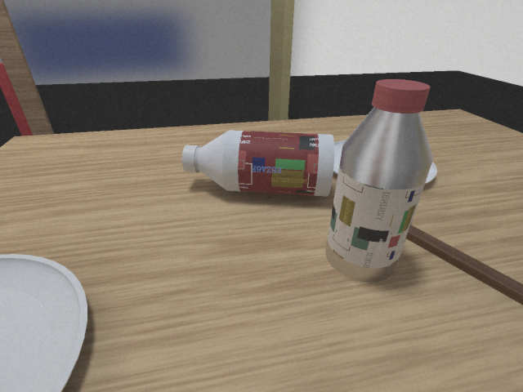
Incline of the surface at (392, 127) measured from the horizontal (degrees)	60 deg
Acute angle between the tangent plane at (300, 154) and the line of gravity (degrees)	43 deg
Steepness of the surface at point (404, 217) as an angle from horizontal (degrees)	90 deg
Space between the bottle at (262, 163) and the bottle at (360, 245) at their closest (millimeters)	43 mm
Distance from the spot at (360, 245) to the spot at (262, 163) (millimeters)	126 mm
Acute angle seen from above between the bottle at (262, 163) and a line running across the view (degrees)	5 deg
